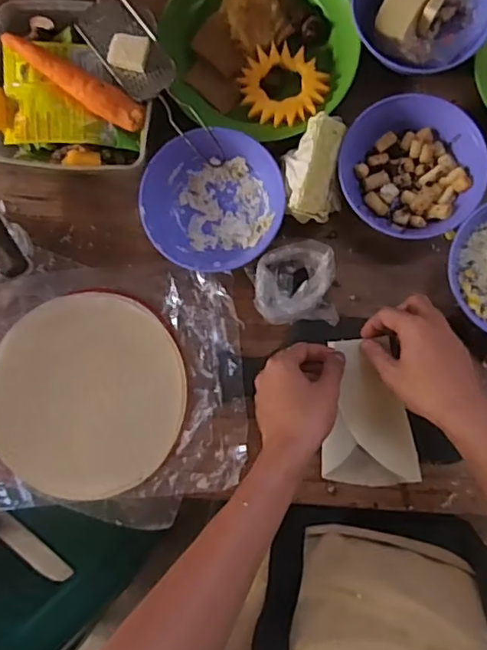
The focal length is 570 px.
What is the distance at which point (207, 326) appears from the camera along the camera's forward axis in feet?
2.017

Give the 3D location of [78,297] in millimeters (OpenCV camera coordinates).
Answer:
(-176, -30, 618)

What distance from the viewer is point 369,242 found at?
0.622 meters

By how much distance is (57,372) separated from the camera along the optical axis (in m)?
0.626

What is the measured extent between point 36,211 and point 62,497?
32.2 cm

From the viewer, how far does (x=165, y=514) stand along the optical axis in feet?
2.050

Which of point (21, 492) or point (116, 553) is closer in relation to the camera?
point (21, 492)

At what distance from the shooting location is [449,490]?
59.2 centimetres

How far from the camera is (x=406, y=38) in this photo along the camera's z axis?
0.605 m

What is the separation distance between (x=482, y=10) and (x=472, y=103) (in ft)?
0.322

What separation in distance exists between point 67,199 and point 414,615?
0.541 meters

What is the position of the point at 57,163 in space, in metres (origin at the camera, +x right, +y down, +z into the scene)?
(-0.195, -0.170, 0.603)

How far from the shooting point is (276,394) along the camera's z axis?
0.505 m

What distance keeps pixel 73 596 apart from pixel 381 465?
635 millimetres

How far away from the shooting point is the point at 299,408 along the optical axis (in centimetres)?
48.8

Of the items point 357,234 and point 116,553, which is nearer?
point 357,234

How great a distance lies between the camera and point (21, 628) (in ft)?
2.747

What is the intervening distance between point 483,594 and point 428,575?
0.193ft

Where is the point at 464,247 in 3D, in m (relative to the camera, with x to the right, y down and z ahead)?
(0.234, -0.082, 0.593)

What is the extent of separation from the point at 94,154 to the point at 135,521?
397 mm
